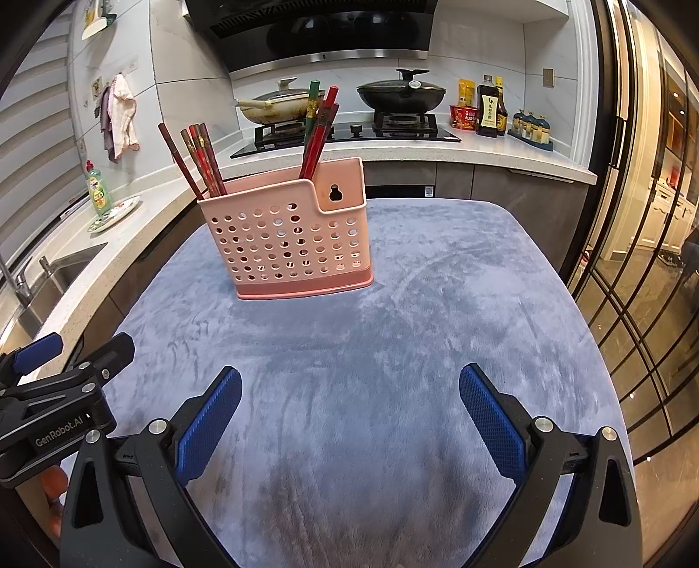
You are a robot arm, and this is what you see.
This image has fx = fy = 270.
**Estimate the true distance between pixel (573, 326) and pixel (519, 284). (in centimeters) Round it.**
Roughly 10 centimeters.

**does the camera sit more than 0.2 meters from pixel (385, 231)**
Yes.

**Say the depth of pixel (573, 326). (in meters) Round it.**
Roughly 0.25 meters.

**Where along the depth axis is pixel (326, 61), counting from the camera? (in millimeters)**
Roughly 877 millimeters.

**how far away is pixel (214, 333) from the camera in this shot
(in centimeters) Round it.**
Roughly 30 centimeters.

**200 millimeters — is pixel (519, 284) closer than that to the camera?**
No.

